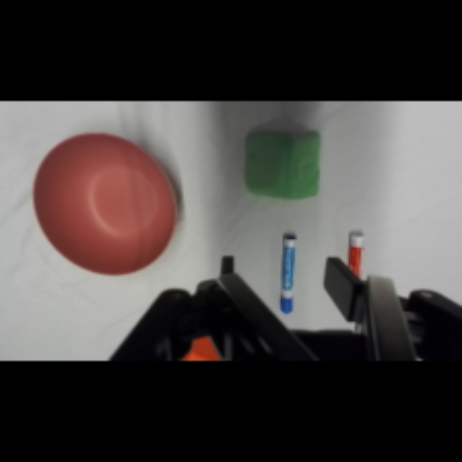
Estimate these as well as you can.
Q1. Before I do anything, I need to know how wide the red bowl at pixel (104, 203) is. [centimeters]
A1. 18.0 cm

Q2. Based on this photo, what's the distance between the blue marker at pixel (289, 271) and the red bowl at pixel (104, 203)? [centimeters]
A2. 28.4 cm

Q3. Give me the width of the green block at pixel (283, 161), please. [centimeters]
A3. 9.7 cm

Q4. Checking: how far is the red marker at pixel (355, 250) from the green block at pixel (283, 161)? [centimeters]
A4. 16.6 cm

